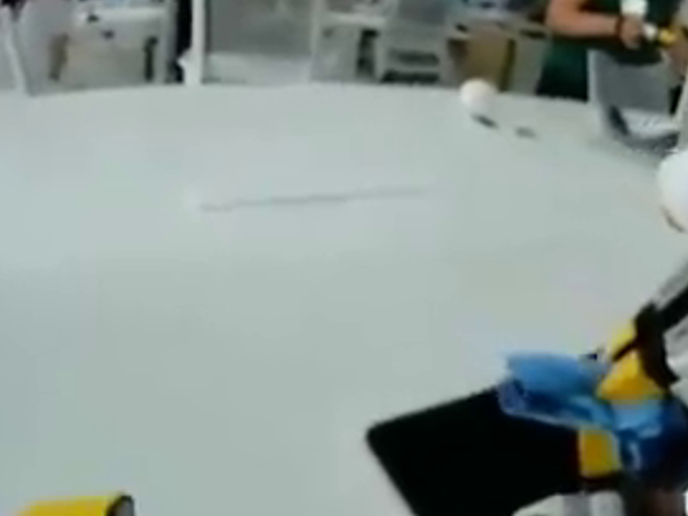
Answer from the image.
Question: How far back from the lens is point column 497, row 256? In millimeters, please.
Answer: Maybe 510 millimeters.

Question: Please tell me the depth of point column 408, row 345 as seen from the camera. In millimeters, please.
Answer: The camera is 376 millimeters from point column 408, row 345.

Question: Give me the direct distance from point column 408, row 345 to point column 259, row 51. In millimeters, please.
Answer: Straight line: 1615 millimeters.

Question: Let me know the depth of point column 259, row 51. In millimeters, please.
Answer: Somewhere near 1753 millimeters.

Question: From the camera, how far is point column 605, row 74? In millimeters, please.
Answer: 1515 millimeters.

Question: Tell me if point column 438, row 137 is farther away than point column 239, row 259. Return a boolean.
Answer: True

